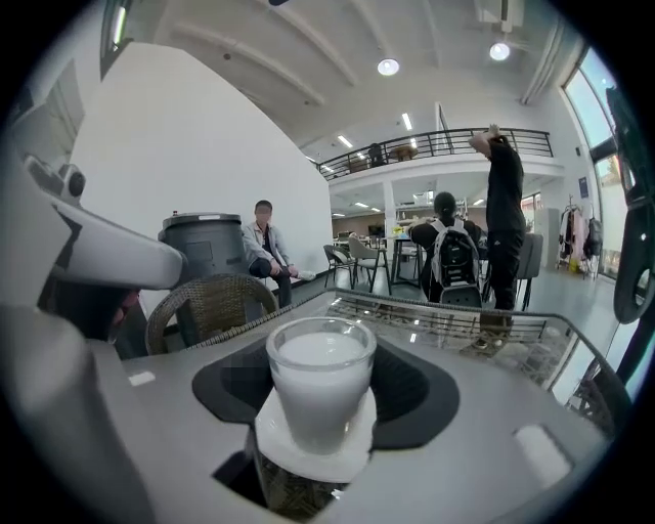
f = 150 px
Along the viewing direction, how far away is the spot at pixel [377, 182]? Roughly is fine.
382 cm
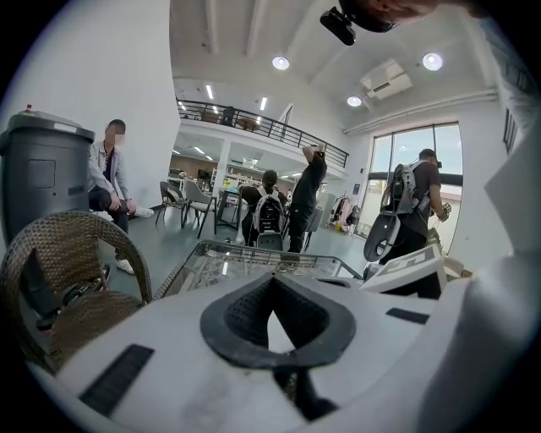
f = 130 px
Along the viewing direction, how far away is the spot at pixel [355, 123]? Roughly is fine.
425 cm
